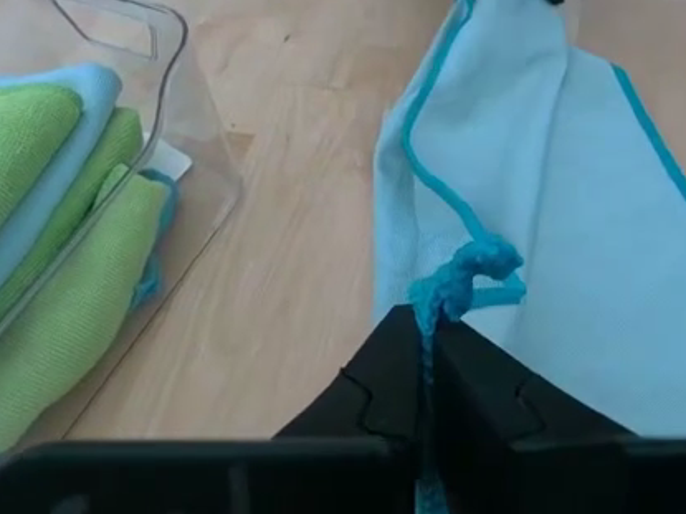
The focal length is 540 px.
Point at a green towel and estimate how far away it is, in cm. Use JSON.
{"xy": [53, 344], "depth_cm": 24.4}
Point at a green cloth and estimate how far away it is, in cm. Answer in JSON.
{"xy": [114, 151], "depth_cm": 27.8}
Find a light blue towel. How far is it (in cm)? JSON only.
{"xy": [93, 80], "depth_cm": 27.6}
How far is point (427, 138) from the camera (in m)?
0.309
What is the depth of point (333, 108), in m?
0.347
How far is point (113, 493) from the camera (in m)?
0.036
